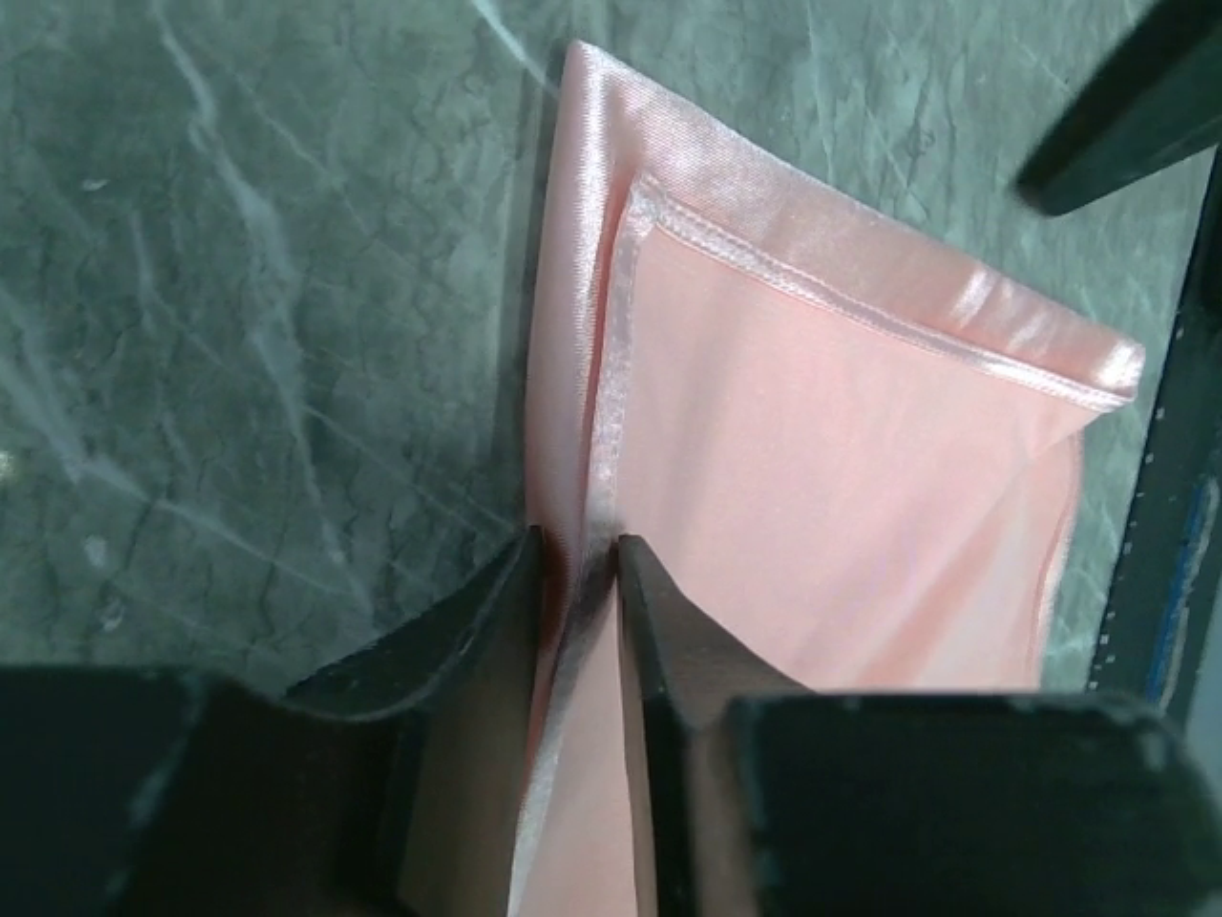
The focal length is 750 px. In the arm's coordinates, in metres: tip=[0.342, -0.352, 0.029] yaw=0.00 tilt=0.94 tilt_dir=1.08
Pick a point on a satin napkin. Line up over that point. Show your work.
Satin napkin: pixel (783, 386)
Spot straight below the gripper: (561, 546)
Gap right in the picture ≈ 0.066 m
Gap up in the picture ≈ 0.035 m
Picture right, in the arm's axes = (cos(yaw), sin(yaw)) = (cos(0.00), sin(0.00)) = (1.000, 0.000)
Picture up, in the arm's axes = (-sin(yaw), cos(yaw)) = (0.000, 1.000)
Move = gap right * picture right + gap up * picture up = 0.066 * (1.000, 0.000) + 0.035 * (0.000, 1.000) = (0.066, 0.035) m
Goal = tip + move = (0.342, -0.352) + (0.066, 0.035) = (0.408, -0.317) m
Distance to move = sqrt(0.066^2 + 0.035^2) = 0.075 m
Lined up before the move (within 0.02 m)? 0.075 >= 0.02, so no
